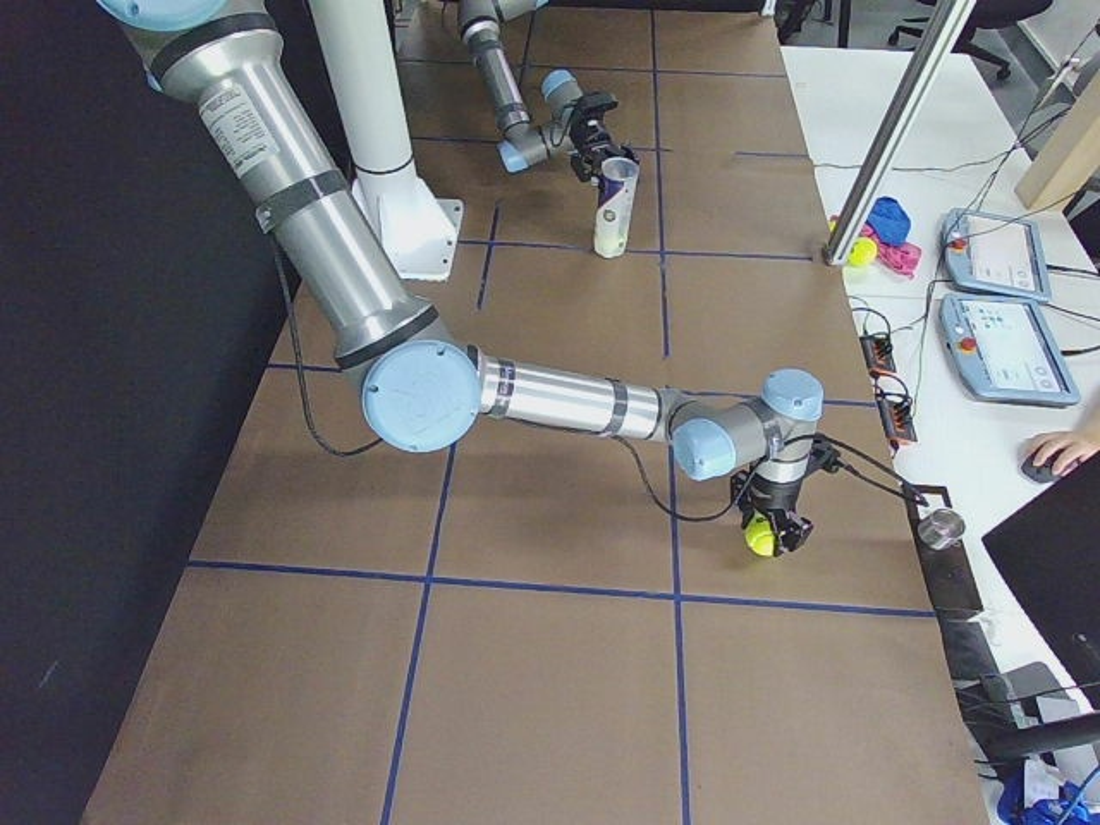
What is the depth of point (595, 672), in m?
0.946
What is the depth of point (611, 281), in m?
1.415
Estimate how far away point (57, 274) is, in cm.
81.3
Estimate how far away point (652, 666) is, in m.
0.952
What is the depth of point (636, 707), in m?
0.915
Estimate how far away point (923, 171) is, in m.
1.824
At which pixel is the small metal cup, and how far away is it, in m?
(937, 528), 1.086 m
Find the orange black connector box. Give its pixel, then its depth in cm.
(877, 348), 138.3 cm
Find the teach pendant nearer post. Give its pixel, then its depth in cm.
(1004, 256), 184.6 cm
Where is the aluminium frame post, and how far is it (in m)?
(937, 38), 1.030 m
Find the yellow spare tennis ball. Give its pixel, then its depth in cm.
(865, 253), 154.8 cm
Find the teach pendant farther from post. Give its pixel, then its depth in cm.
(1004, 351), 142.0 cm
